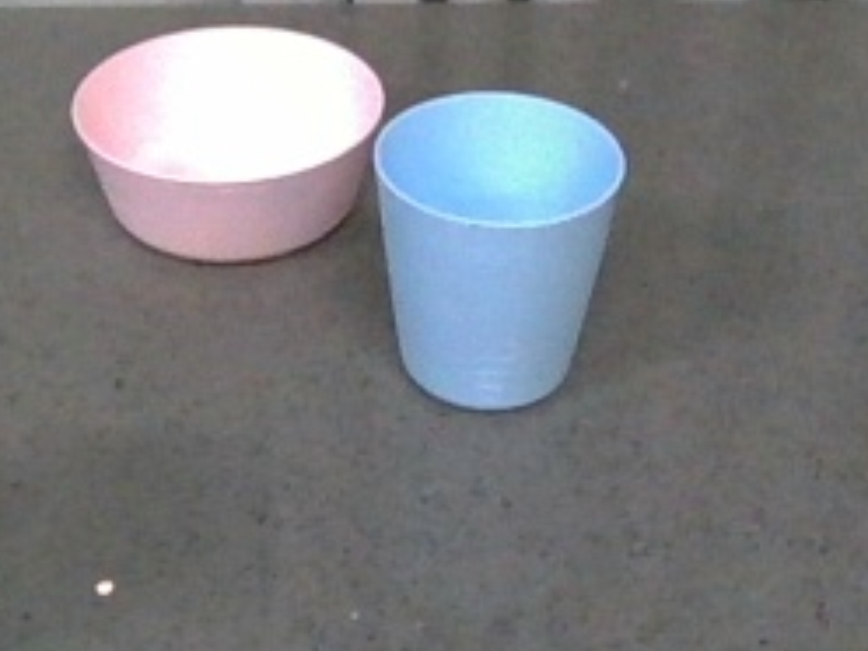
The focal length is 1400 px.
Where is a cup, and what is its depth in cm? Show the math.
Position in the image: (502, 183)
Opposite edges: (500, 92), (500, 407)
Span in the image = 407 - 92 = 315 px
True span ≈ 10.2 cm
Depth = focal length * true span / span in the image = 1400 * 10.2 / 315 = 45.3 cm
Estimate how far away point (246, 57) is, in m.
0.585
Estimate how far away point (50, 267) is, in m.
0.518
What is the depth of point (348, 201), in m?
0.523
